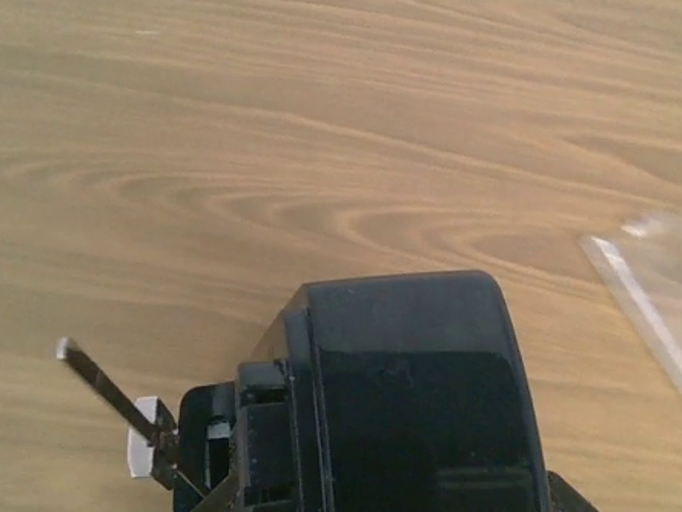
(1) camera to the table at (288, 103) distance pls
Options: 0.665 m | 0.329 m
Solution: 0.329 m
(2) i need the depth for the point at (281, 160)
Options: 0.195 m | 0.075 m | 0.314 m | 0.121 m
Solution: 0.314 m
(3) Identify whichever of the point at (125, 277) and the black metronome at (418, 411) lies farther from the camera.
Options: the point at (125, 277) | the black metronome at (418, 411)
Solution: the point at (125, 277)
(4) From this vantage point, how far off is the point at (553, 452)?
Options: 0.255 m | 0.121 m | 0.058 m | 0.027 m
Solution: 0.255 m
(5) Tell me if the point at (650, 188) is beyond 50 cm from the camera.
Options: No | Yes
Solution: No
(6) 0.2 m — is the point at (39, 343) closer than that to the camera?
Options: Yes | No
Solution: No
